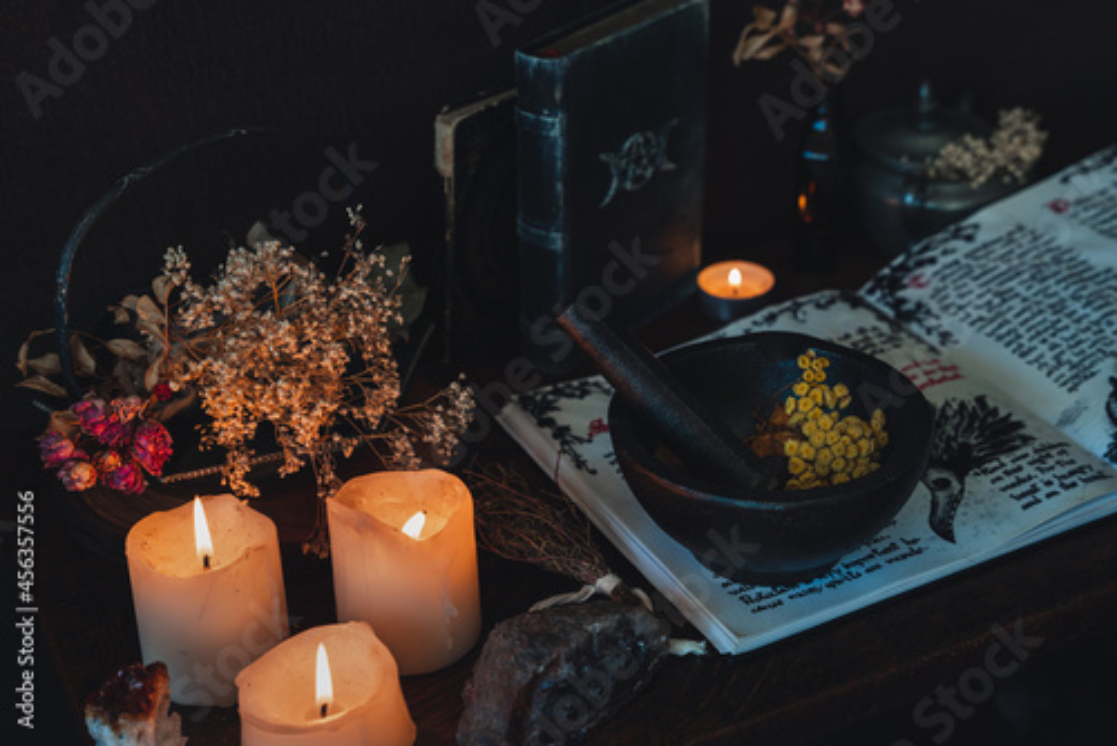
**Question:** Judging by the image, how wide do you think the dried flower bunch near column 269, row 369 is?
**Answer:** 18.3 centimetres.

**Question:** Does the black mortar bowl fit in 29 centimetres of space side to side? Write 1 for yes and 0 for no.
**Answer:** 1

**Question:** Tell me the width of the white pillar candle near column 206, row 595 in the real world.
**Answer:** 6.0 centimetres.

**Question:** Quick check: how far is the black mortar bowl near column 774, row 512 from the metal lid near column 914, row 132?
**Answer:** 35.1 centimetres.

**Question:** Report the depth value at the white pillar candle near column 206, row 595.
**Answer:** 76.0 centimetres.

**Question:** Depth to the metal lid, please.
**Answer:** 104.6 centimetres.

**Question:** Now determine: the small glass bottle or the dried flower bunch near column 269, row 369, which is farther from the camera?
**Answer:** The small glass bottle.

**Question:** How far does the small glass bottle extend at its longest?
**Answer:** 9.0 centimetres.

